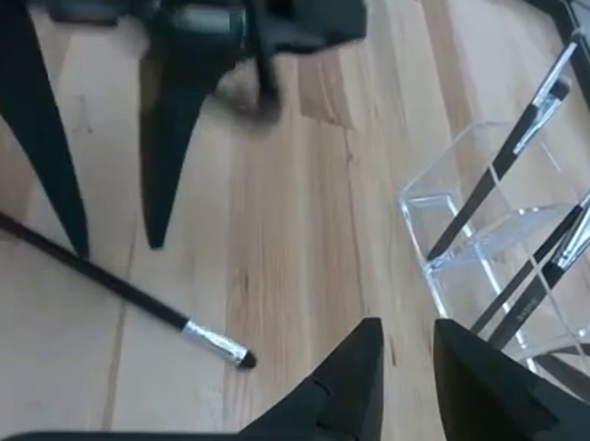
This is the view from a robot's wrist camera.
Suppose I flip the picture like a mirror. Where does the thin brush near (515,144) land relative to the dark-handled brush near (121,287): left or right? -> left
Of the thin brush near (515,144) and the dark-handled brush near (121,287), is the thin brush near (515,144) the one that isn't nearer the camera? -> yes
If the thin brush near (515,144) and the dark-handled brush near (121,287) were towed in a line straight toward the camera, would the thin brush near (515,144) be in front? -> no
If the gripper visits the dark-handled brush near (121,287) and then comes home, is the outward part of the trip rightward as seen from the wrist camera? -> no
